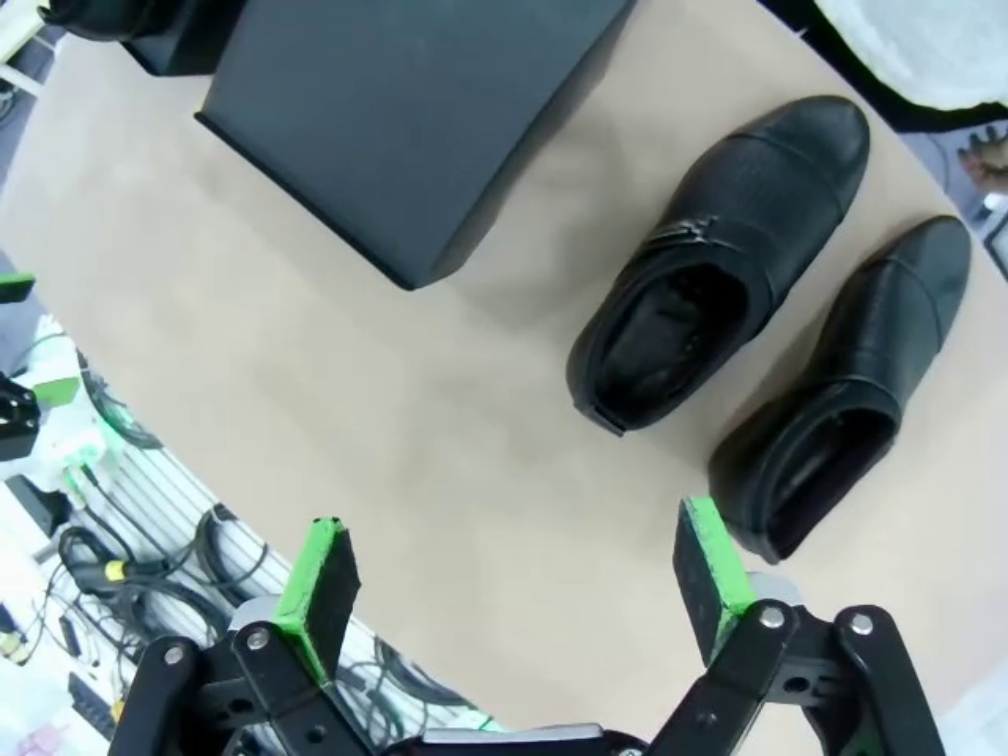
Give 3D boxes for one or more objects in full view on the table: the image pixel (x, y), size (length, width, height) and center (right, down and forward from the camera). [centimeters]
1. black leather shoe: [755, 210], [25.8, 8.5, 9.6], [13.4, -8.4, 31.1] cm
2. black leather shoe: [785, 468], [26.2, 7.7, 9.7], [23.2, -0.8, 31.4] cm

